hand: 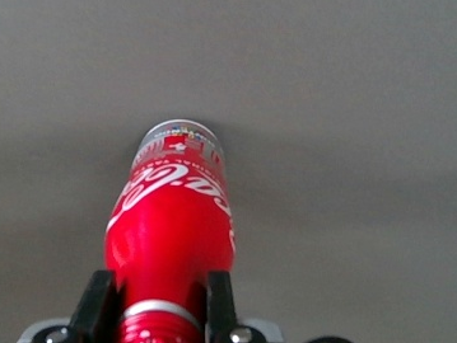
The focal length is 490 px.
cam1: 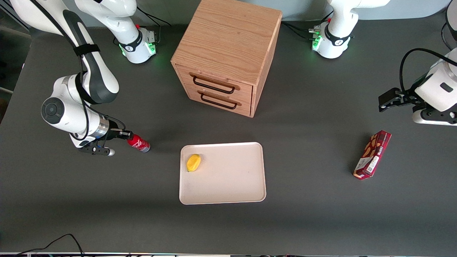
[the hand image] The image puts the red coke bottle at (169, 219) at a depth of 160mm.
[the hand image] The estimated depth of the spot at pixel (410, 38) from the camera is 283mm.
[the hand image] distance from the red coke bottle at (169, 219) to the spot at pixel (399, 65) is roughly 190mm
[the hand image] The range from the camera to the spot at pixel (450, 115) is 298mm.
